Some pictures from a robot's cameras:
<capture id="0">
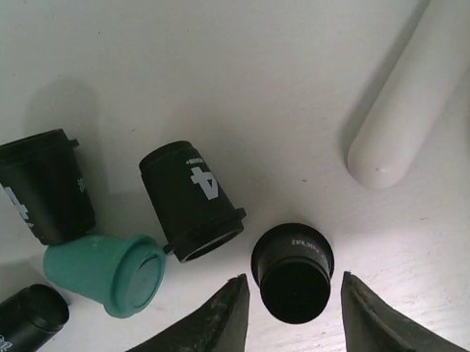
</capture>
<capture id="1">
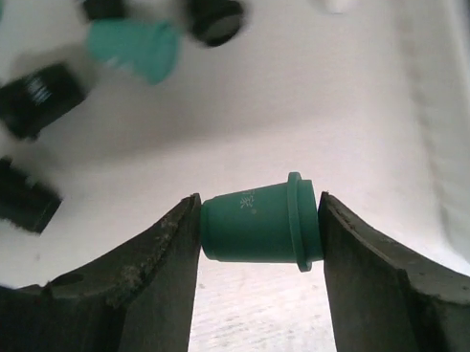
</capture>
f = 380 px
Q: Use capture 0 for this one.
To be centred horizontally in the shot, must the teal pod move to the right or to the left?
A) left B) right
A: B) right
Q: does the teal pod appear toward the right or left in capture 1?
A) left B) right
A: A) left
